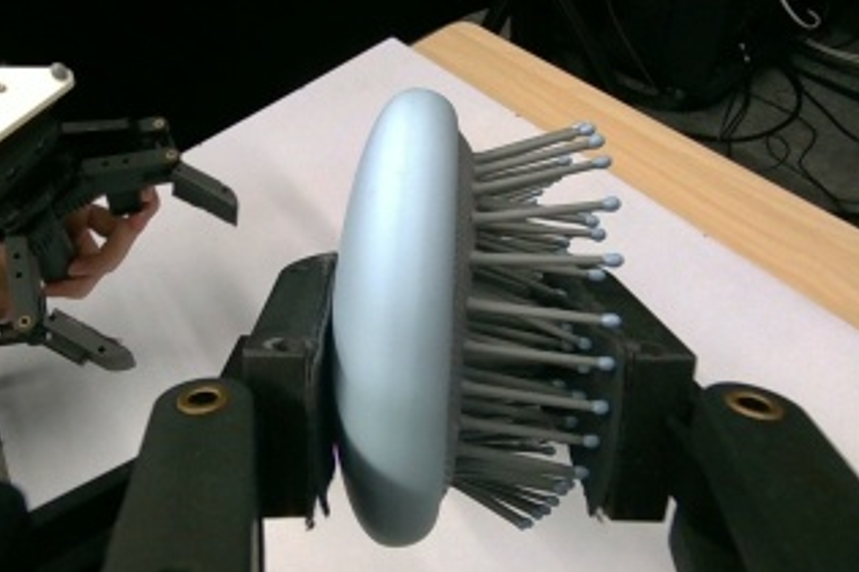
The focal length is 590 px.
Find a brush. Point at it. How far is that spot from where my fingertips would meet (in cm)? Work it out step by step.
Where the fingertips would meet: pixel (427, 301), depth ≈ 11.2 cm
Brush: pixel (475, 358), depth ≈ 9.1 cm
Ahead = object depth − fingertip depth = 9.1 − 11.2 = -2.1 cm
Right of the fingertips ≈ 0.6 cm
Down from the fingertips ≈ 0.7 cm
Total distance = √(ahead² + right² + down²) = √((-2.1)² + 0.6² + 0.7²) = 2.3 cm
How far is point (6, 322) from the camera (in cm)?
26.5
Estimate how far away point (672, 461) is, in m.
0.074
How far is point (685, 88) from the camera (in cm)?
142.2
